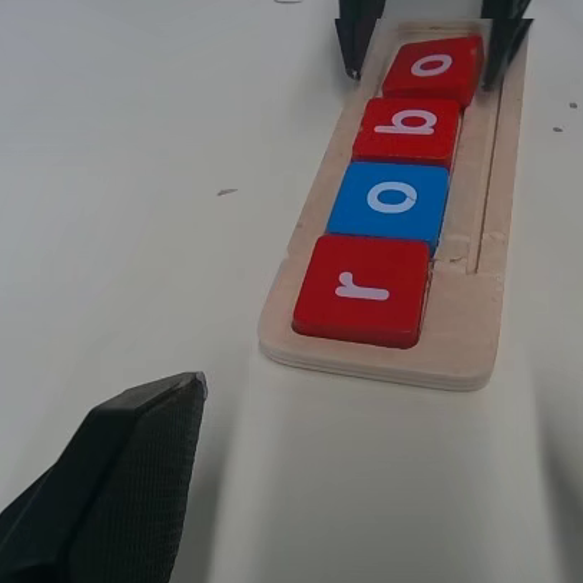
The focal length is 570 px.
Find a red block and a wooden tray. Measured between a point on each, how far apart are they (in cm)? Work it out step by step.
Red block: at (363, 287), depth ≈ 14.0 cm
Wooden tray: at (453, 357), depth ≈ 13.2 cm
Difference across the image ≈ 2.7 cm
Depth difference = 14.0 − 13.2 = 0.8 cm
Straight-line distance = √(difference across the image² + depth difference²) = √(2.7² + 0.8²) = 2.8 cm
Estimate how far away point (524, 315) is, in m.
0.145
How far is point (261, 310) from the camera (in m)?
0.153
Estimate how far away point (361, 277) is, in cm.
14.2
